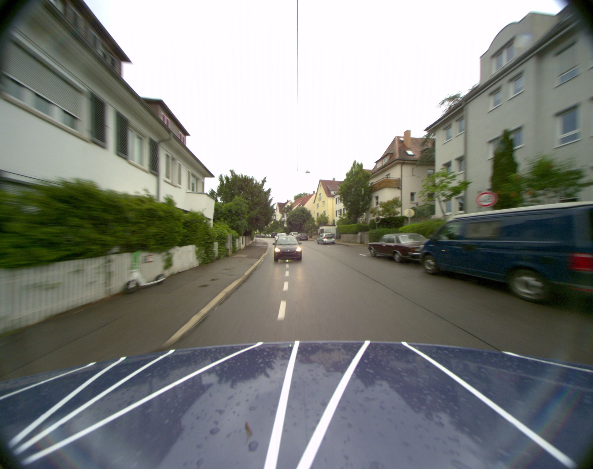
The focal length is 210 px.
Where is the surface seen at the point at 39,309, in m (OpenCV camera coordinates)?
(-4.46, 1.24, 3.59)

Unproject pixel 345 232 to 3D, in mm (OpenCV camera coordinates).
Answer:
(6791, -632, 29405)

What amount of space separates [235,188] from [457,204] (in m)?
20.4

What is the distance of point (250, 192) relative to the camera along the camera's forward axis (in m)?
24.4

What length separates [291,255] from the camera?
469 inches

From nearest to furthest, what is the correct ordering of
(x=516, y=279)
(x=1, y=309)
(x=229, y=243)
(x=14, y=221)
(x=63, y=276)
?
1. (x=1, y=309)
2. (x=14, y=221)
3. (x=63, y=276)
4. (x=516, y=279)
5. (x=229, y=243)

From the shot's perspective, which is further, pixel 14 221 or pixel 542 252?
pixel 542 252

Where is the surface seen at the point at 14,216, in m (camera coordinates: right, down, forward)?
(-4.85, -0.35, 3.57)

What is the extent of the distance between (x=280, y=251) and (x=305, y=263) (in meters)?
1.55

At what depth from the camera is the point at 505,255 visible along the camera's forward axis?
472 centimetres

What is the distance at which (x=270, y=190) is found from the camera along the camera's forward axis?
2379cm

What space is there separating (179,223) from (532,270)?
974 centimetres

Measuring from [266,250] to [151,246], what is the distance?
14.7 m

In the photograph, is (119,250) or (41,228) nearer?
(41,228)

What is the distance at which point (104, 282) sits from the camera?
4.85 metres

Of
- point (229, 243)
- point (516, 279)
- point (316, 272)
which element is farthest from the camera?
point (229, 243)

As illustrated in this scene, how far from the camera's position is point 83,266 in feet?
14.3

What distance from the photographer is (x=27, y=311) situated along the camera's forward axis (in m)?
3.44

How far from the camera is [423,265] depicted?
24.9 ft

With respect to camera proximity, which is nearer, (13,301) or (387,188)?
(13,301)

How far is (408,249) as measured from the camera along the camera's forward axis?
9.32 meters

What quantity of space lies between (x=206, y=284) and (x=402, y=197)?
2499 cm

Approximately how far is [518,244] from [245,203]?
72.7 feet
